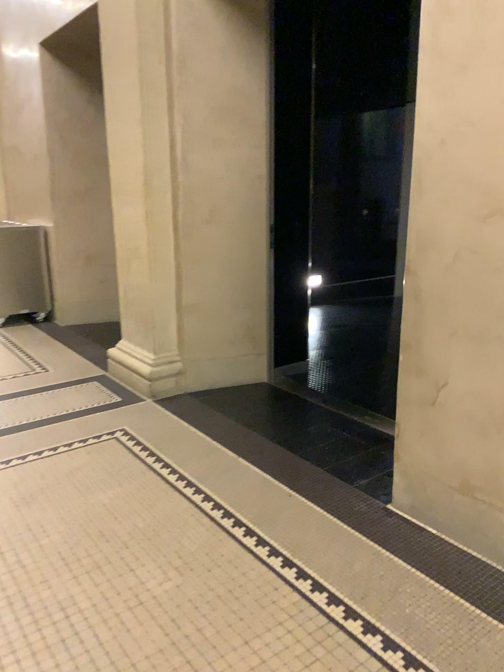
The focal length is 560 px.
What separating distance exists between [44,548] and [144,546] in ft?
1.26

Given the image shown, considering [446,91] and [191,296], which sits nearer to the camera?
[446,91]

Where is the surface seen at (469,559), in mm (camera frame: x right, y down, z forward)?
(811, 854, 2062)

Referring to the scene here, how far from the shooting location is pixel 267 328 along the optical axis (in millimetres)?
3990

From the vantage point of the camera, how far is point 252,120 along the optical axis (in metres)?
3.61

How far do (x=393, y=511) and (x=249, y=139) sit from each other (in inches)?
96.8

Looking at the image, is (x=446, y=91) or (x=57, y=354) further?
(x=57, y=354)

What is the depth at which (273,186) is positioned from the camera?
377 cm

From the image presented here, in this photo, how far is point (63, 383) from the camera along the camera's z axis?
397cm

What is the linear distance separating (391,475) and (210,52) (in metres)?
2.66

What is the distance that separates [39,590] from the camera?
1917 millimetres

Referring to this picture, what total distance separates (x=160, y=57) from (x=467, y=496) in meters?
2.93

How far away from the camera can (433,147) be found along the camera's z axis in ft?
6.53

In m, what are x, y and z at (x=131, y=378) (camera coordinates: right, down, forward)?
(-0.85, 0.35, 3.97)

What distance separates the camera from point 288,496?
8.23 ft

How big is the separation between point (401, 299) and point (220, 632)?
136cm

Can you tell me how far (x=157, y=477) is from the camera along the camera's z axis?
267 centimetres

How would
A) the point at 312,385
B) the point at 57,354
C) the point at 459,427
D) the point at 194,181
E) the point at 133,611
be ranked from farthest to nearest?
the point at 57,354 → the point at 312,385 → the point at 194,181 → the point at 459,427 → the point at 133,611

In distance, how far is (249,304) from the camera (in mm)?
3889

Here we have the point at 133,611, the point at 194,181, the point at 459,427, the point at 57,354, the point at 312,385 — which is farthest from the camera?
the point at 57,354

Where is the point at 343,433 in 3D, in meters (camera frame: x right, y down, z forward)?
(0.53, 0.59, 3.16)

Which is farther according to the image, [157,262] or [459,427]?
[157,262]

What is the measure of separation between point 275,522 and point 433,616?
723mm
